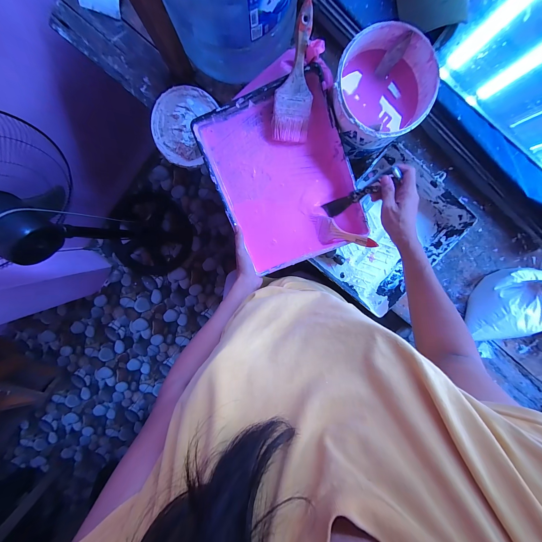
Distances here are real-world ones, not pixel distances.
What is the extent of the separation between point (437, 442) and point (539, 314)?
0.717 metres

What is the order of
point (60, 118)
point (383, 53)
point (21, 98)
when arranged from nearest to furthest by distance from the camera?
point (383, 53) < point (21, 98) < point (60, 118)

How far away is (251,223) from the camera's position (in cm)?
53.3

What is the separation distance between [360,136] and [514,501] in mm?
500

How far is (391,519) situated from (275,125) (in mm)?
557

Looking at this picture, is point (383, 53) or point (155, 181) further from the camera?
point (155, 181)

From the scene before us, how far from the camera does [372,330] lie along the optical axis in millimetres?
221

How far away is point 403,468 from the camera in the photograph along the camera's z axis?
0.146 meters

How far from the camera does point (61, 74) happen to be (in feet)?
2.420

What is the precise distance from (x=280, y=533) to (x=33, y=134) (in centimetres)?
91.2

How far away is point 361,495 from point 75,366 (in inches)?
74.76

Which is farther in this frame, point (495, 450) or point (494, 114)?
point (494, 114)

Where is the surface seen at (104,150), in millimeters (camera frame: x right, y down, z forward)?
(-755, -548, 1034)

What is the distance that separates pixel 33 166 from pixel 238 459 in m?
0.870

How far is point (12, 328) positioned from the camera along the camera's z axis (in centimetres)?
131.5

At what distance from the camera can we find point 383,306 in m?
0.624

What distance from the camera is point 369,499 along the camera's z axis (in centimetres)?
13.0

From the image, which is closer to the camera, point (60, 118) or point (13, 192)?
point (13, 192)

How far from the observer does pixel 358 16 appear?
0.502 metres

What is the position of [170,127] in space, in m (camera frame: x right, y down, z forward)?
(-0.251, -0.358, 0.571)

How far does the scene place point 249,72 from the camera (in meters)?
0.540

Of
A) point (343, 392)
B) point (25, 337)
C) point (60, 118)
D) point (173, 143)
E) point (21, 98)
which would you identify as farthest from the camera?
point (25, 337)

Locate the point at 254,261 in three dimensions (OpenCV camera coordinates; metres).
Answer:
(-0.038, -0.022, 0.541)
